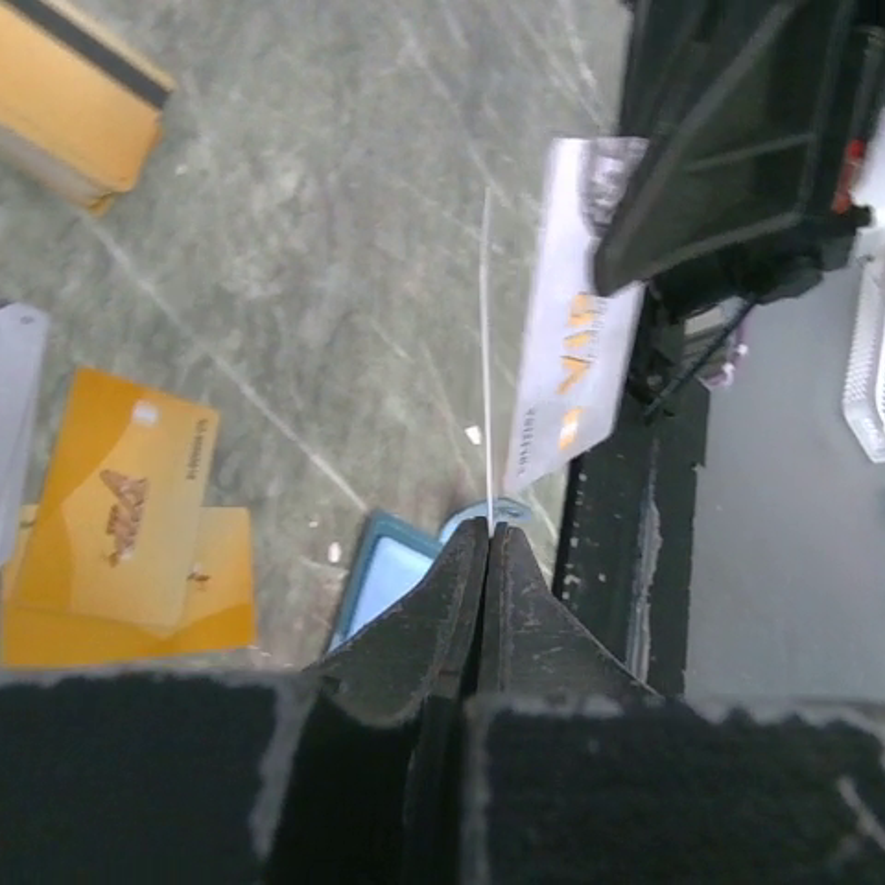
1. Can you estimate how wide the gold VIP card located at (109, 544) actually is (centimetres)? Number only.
5.3
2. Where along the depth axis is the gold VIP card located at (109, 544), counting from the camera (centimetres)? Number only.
27.6
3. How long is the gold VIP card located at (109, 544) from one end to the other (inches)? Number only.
3.3
